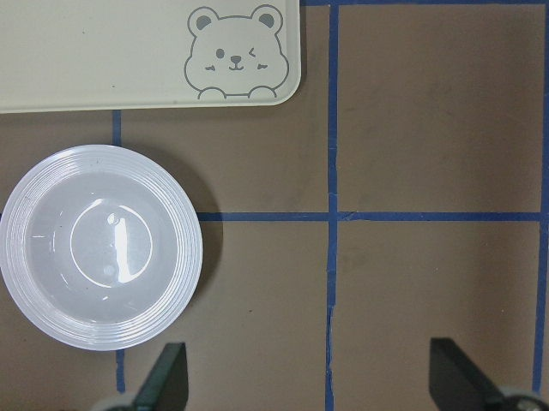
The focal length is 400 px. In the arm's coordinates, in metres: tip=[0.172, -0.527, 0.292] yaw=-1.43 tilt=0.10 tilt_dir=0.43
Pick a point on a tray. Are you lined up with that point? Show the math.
Tray: at (75, 55)
Where the gripper would land: (296, 258)
Offset right in the picture ≈ -0.241 m
Offset up in the picture ≈ 0.232 m
Picture right, in the arm's axes = (cos(yaw), sin(yaw)) = (cos(-1.43), sin(-1.43)) = (0.140, -0.990)
Picture up, in the arm's axes = (-sin(yaw), cos(yaw)) = (0.990, 0.140)
Move = offset right × picture right + offset up × picture up = -0.241 × (0.140, -0.990) + 0.232 × (0.990, 0.140) = (0.196, 0.271) m
Goal = tip + move = (0.172, -0.527) + (0.196, 0.271) = (0.368, -0.256) m
Length of the move = √(0.196² + 0.271²) = 0.334 m
Lined up (within 0.02 m)? 0.334 ≥ 0.02, so no
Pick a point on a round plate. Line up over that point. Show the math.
Round plate: at (101, 240)
Where the gripper would land: (296, 258)
Offset right in the picture ≈ -0.219 m
Offset up in the picture ≈ 0.025 m
Picture right, in the arm's axes = (cos(yaw), sin(yaw)) = (cos(-1.43), sin(-1.43)) = (0.140, -0.990)
Picture up, in the arm's axes = (-sin(yaw), cos(yaw)) = (0.990, 0.140)
Move = offset right × picture right + offset up × picture up = -0.219 × (0.140, -0.990) + 0.025 × (0.990, 0.140) = (-0.006, 0.220) m
Goal = tip + move = (0.172, -0.527) + (-0.006, 0.220) = (0.166, -0.307) m
Length of the move = √((-0.006)² + 0.220²) = 0.220 m
Lined up to begin with (within 0.02 m)? 0.220 ≥ 0.02, so no
